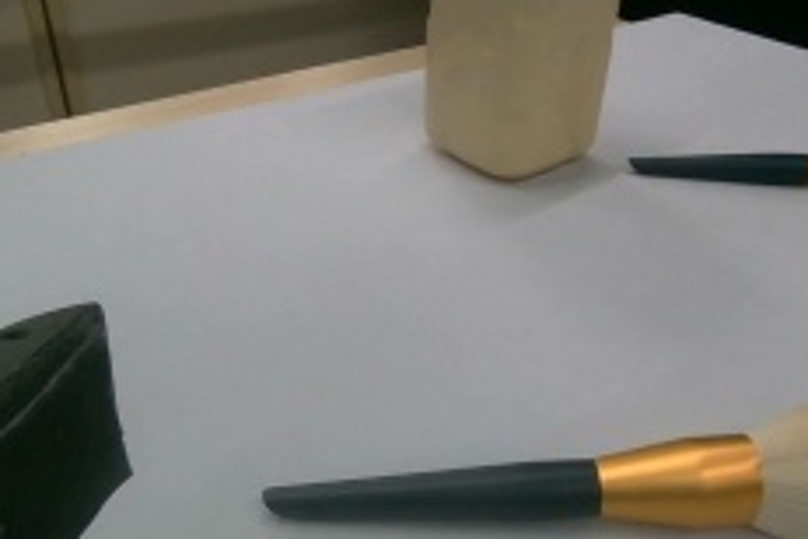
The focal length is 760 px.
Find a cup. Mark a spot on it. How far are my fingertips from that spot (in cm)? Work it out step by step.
Where the fingertips would meet: at (469, 324), depth ≈ 11.2 cm
Cup: at (519, 57), depth ≈ 37.3 cm
Ahead = object depth - fingertip depth = 37.3 - 11.2 = 26.1 cm
Right of the fingertips ≈ 5.0 cm
Down from the fingertips ≈ -11.6 cm
Total distance = √(ahead² + right² + down²) = √(26.1² + 5.0² + (-11.6)²) = 29.0 cm
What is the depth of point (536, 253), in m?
0.359
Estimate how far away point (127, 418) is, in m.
0.261
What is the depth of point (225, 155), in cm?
44.0
